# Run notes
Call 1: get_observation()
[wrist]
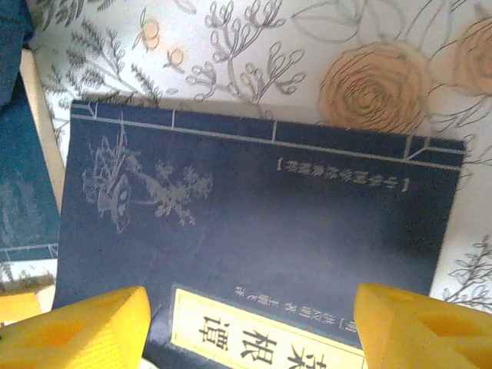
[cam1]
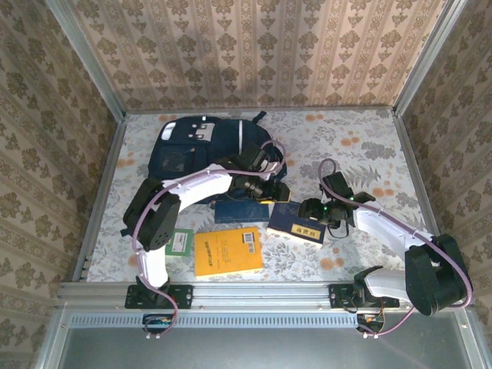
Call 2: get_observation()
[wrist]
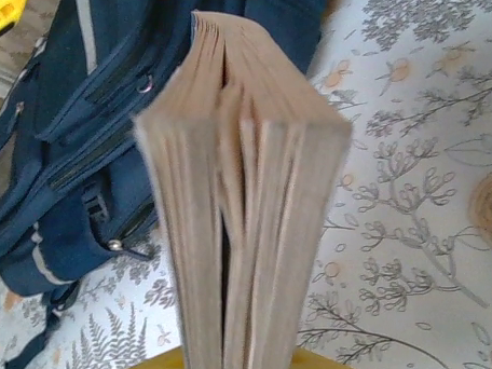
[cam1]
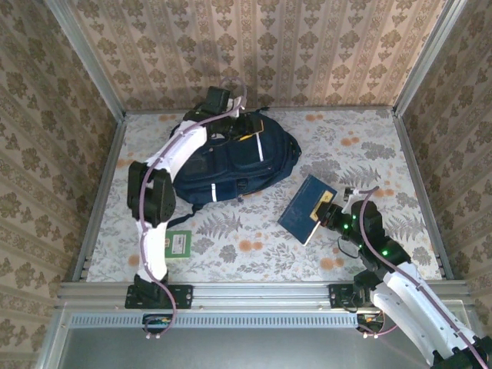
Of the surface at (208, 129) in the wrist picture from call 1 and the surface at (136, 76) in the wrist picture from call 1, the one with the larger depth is the surface at (136, 76) in the wrist picture from call 1.
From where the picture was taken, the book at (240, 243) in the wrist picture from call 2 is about 1.9 inches away.
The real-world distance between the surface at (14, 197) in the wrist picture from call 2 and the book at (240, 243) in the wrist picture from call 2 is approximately 15.1 inches.
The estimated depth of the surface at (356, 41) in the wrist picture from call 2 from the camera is 11.4 inches.
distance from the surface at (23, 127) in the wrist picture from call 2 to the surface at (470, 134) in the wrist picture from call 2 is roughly 14.5 inches
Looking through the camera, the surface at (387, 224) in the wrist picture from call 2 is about 9.1 inches away.
